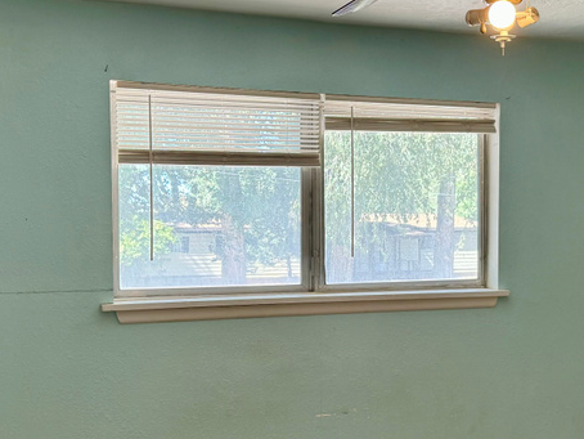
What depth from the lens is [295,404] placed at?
144 inches

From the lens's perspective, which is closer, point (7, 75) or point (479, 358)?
point (7, 75)

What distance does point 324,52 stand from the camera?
374 centimetres

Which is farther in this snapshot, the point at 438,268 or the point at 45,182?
the point at 438,268

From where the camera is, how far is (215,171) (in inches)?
143

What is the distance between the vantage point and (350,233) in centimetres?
382

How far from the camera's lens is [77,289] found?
340 cm

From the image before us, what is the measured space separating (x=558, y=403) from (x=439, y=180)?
120cm

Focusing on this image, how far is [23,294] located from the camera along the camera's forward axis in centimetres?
333

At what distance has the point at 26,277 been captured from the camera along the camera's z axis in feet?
10.9

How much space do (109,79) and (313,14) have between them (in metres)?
0.85

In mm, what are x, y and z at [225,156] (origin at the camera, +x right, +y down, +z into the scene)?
(-263, -252, 3614)

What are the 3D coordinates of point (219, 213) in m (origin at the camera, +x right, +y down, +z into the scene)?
(-0.29, -0.02, 3.64)

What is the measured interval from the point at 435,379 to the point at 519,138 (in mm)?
1166

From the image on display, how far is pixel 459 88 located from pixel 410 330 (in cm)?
110

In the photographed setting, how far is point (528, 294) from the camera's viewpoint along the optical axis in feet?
13.2

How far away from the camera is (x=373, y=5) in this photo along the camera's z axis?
3.46 meters

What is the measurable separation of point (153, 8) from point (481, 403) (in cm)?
220

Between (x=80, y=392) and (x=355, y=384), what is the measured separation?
3.70 ft

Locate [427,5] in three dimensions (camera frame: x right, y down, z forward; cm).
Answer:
(53, -82, 341)
